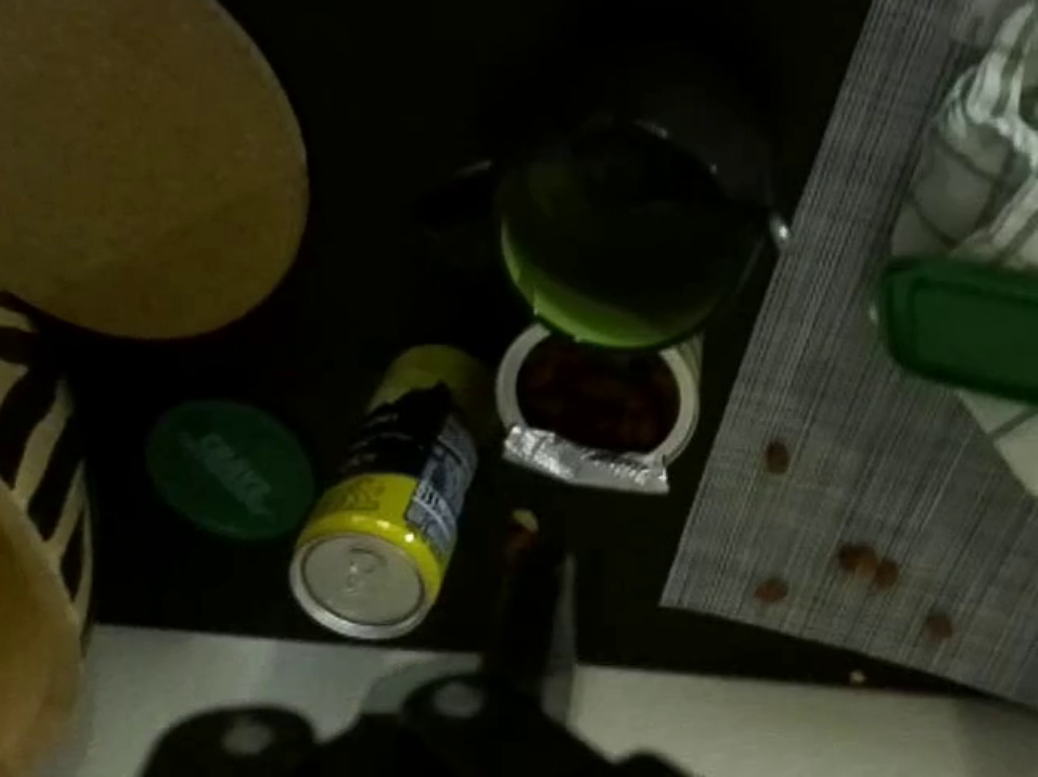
width across the green lid at (232,473) (millimeters)	86
the green lid at (232,473) depth estimate (millimeters)	603
